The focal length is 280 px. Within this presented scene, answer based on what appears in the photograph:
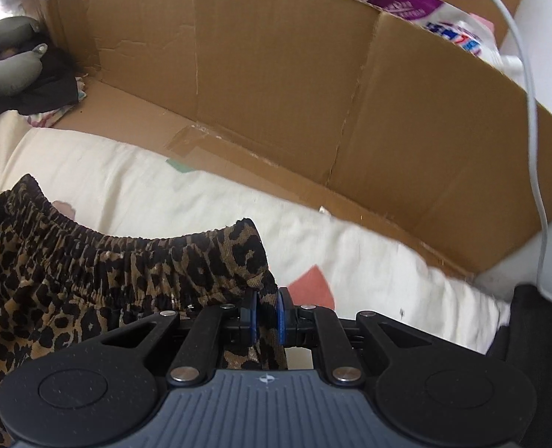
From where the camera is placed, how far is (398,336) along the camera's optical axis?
0.074m

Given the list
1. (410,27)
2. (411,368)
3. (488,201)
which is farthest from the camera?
(488,201)

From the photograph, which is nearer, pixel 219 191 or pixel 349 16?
pixel 349 16

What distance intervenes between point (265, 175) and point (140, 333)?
0.274 meters

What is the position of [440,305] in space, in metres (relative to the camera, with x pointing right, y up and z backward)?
(0.165, -0.080, -0.232)

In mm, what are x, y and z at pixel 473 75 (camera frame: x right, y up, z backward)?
(148, 112, -145)

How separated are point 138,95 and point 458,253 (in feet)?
1.781

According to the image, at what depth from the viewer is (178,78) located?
33.2 centimetres

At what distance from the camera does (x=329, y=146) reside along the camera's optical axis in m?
0.286

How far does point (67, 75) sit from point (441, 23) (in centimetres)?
62.4

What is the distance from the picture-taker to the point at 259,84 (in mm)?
277

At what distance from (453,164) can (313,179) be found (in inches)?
6.65

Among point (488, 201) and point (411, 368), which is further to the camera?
point (488, 201)

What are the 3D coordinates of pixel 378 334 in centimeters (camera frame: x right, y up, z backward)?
(3.0, -3.2, -7.2)

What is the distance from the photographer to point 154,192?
280 mm

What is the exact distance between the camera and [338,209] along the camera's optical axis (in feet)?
1.022

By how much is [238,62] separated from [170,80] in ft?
0.455

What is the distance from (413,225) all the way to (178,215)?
0.258 m

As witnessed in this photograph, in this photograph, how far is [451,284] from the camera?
247mm

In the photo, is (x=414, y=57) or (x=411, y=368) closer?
(x=411, y=368)

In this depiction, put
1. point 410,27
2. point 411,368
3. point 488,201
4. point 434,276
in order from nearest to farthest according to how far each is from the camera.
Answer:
point 411,368, point 410,27, point 488,201, point 434,276

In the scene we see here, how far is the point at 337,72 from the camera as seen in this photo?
220 mm

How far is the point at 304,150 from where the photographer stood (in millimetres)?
310
